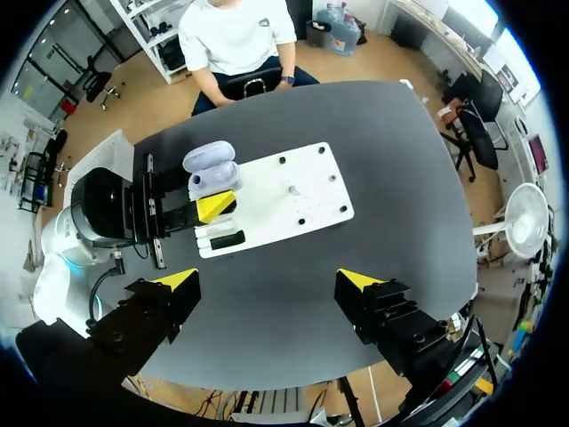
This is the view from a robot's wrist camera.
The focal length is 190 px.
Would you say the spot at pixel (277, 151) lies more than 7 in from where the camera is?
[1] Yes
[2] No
1
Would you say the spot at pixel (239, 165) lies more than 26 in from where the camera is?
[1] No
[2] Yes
1
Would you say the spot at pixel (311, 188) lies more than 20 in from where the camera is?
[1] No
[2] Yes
1
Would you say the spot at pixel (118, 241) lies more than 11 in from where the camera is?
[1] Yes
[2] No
2
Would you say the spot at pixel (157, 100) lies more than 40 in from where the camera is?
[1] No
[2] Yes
2
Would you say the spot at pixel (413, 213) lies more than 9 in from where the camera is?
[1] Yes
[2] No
1
